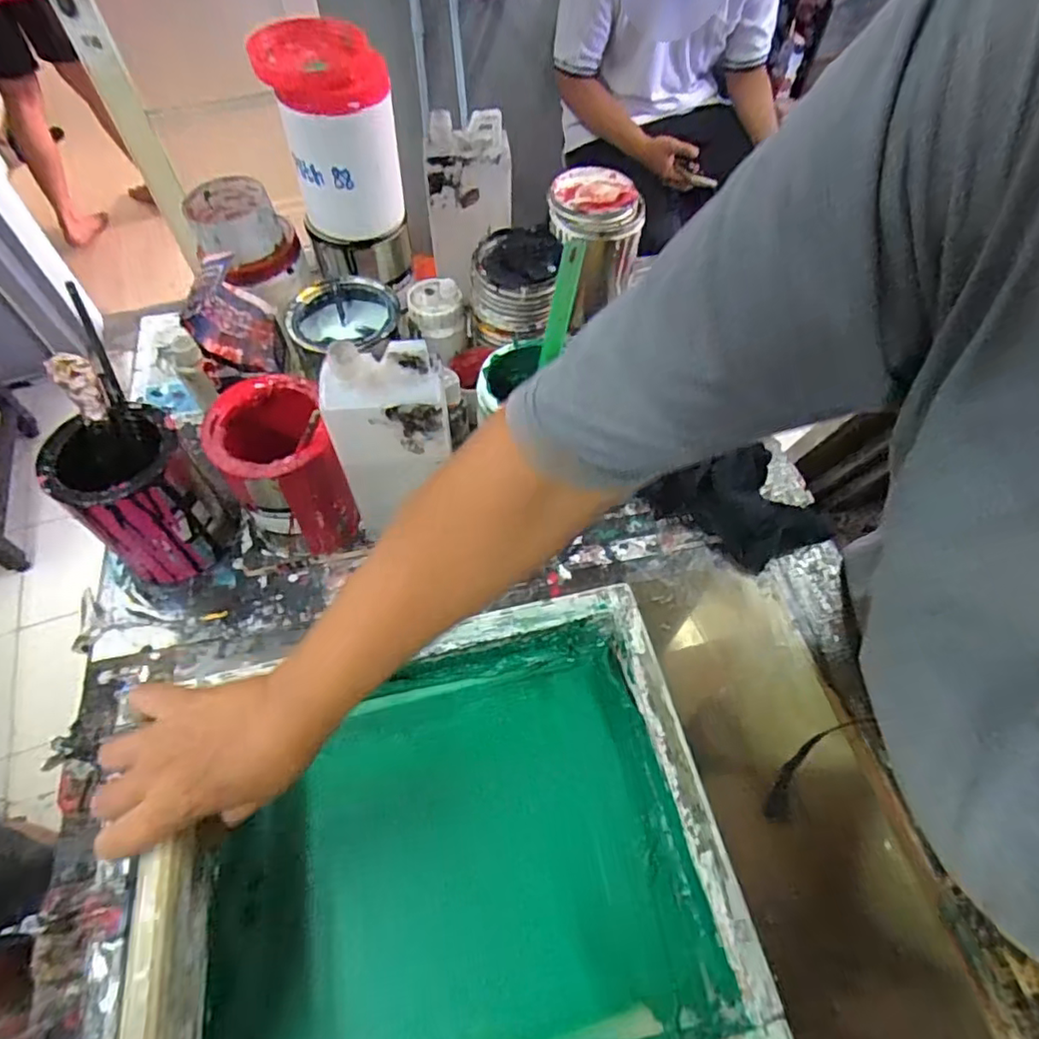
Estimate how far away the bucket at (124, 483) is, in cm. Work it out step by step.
Edge pixels: (62, 422), (217, 562)
Actual span ~ 19.5 cm
Span in the image = sqrt((217 - 62)**2 + (562 - 422)**2) = 209 px
Focal length ~ 610 px
Distance from the camera = focal length * actual span / span in the image = 610 * 19.5 / 209 = 56.9 cm
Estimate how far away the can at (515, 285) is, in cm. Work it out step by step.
Edge pixels: (513, 227), (513, 341)
Actual span ~ 12.8 cm
Span in the image = 341 - 227 = 114 px
Distance from the camera = focal length * actual span / span in the image = 610 * 12.8 / 114 = 68.5 cm
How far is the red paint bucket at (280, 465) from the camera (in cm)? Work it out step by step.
Edge pixels: (252, 377), (314, 556)
Actual span ~ 17.9 cm
Span in the image = sqrt((314 - 252)**2 + (556 - 377)**2) = 189 px
Distance from the camera = focal length * actual span / span in the image = 610 * 17.9 / 189 = 57.8 cm
